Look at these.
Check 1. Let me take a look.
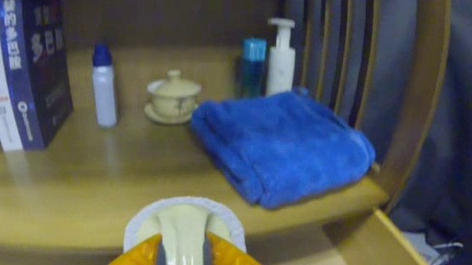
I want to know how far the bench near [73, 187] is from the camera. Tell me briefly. Roughly 0.273 m.
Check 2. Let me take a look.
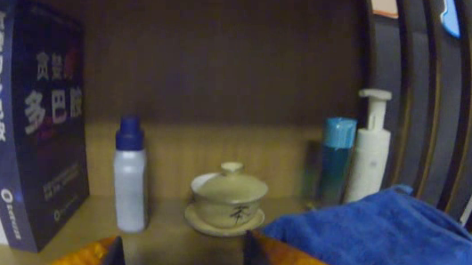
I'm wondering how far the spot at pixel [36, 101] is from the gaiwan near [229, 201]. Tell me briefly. About 0.211 m, straight-line.
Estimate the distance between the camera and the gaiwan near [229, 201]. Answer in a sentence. Its depth is about 0.270 m.
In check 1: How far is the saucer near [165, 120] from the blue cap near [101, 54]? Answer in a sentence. I get 0.146 m.
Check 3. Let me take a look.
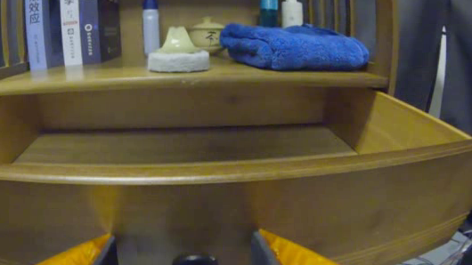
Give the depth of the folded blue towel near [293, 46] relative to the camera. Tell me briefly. Depth: 0.340 m.
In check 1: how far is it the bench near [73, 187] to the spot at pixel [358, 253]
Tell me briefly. Estimated: 0.358 m.
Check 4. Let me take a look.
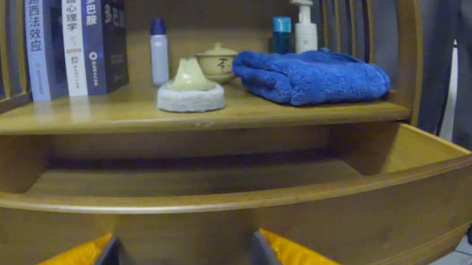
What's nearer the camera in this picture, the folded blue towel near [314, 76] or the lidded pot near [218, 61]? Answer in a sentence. It looks like the folded blue towel is nearer.
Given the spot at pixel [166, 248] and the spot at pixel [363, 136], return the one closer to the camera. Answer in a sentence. That's the spot at pixel [166, 248].
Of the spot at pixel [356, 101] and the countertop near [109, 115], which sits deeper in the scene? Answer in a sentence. The spot at pixel [356, 101] is further.
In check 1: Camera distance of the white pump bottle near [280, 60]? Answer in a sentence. The white pump bottle near [280, 60] sits about 0.460 m away.
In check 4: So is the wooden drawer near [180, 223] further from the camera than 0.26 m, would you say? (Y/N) N
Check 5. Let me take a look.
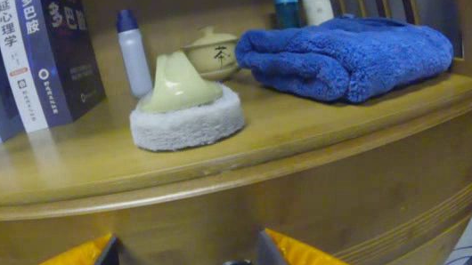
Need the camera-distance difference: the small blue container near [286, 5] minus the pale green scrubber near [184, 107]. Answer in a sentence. My estimate is 0.223 m.
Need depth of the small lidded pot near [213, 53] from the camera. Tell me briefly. About 0.358 m from the camera.
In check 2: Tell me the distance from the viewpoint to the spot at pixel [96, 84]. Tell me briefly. About 0.341 m from the camera.
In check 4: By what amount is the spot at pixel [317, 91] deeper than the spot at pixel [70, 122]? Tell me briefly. by 0.052 m
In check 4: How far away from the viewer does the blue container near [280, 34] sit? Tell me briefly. Estimated at 0.535 m.
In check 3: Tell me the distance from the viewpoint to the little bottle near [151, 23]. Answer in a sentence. It's 0.495 m away.
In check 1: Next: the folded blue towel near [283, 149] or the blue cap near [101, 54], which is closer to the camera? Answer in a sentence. The folded blue towel is closest.
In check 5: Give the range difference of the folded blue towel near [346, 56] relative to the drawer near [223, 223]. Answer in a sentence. That's about 0.036 m.
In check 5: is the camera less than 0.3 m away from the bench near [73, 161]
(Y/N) Y
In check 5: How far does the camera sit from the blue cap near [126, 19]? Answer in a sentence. It's roughly 0.346 m from the lens.
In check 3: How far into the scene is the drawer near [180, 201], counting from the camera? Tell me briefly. Estimated at 0.133 m.
